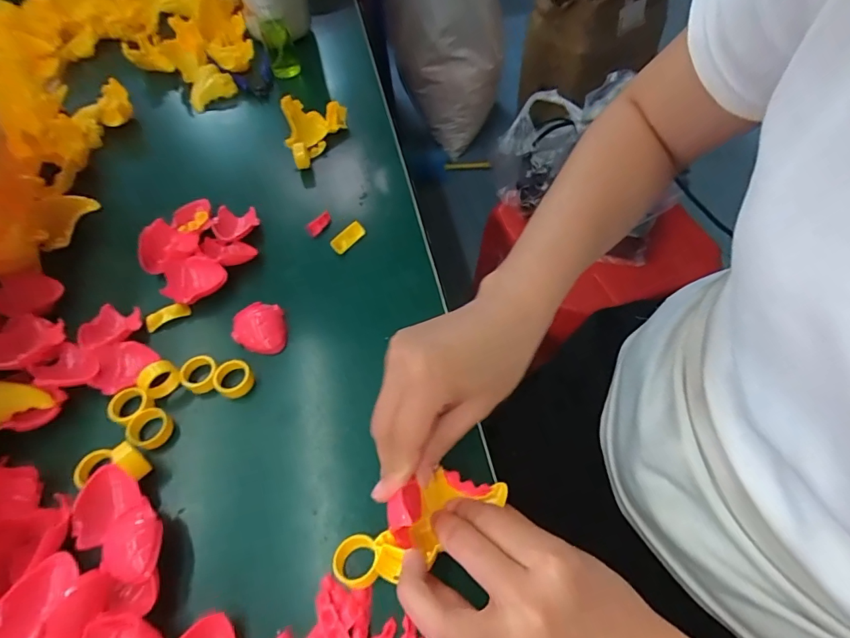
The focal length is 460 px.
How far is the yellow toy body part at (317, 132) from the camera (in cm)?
48.5
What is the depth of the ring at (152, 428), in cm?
31.0
